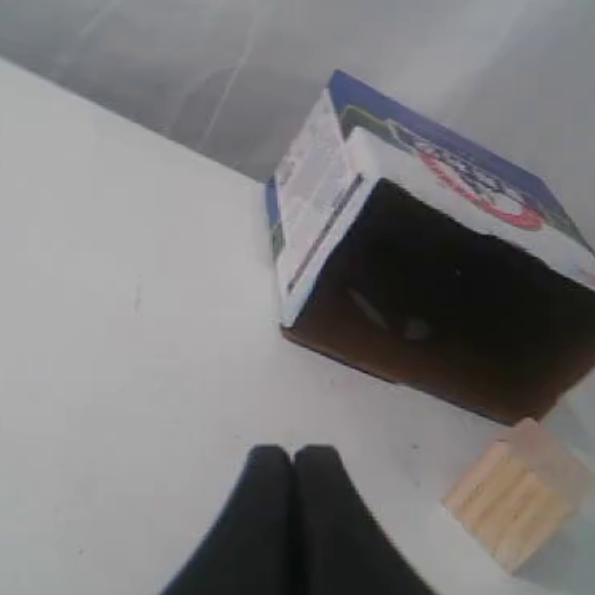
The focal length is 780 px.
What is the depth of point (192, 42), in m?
0.729
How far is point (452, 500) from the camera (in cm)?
49.5
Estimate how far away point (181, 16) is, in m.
0.715
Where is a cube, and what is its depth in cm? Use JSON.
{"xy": [519, 500], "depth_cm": 47.1}
